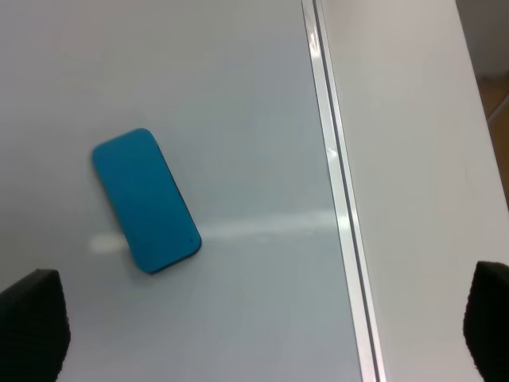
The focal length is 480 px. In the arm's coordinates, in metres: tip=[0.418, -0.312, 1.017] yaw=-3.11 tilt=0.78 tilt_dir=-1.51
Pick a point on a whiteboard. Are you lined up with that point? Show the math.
Whiteboard: pixel (211, 75)
Where the gripper would land if it went straight down: (256, 362)
Gap right in the picture ≈ -0.037 m
Gap up in the picture ≈ 0.240 m
Picture right, in the arm's axes = (cos(yaw), sin(yaw)) = (cos(-3.11), sin(-3.11)) = (-1.000, -0.032)
Picture up, in the arm's axes = (-sin(yaw), cos(yaw)) = (0.032, -1.000)
Move = gap right × picture right + gap up × picture up = -0.037 × (-1.000, -0.032) + 0.240 × (0.032, -1.000) = (0.045, -0.239) m
New position = tip + move = (0.418, -0.312) + (0.045, -0.239) = (0.463, -0.551) m
Distance to move = √(0.045² + (-0.239)²) = 0.243 m
Lined up (within 0.02 m)? 0.243 ≥ 0.02, so no
